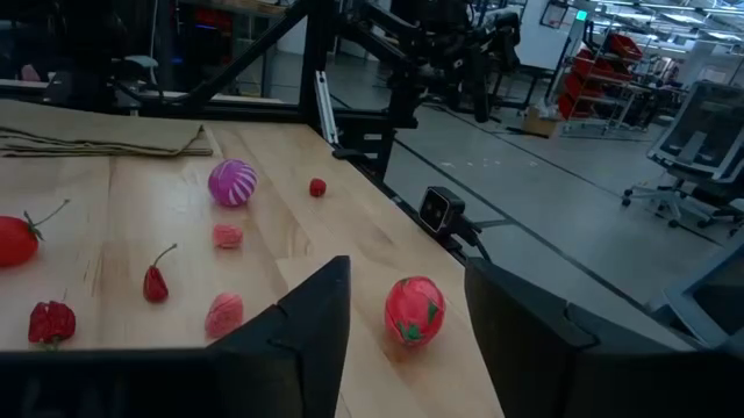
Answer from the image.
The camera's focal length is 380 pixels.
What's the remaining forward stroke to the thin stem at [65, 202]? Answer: 258 mm
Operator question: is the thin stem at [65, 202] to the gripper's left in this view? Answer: yes
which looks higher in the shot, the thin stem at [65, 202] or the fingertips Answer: the thin stem at [65, 202]
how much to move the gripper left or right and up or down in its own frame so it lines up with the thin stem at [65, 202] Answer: left by 322 mm, down by 63 mm
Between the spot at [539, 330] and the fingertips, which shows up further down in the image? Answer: the spot at [539, 330]
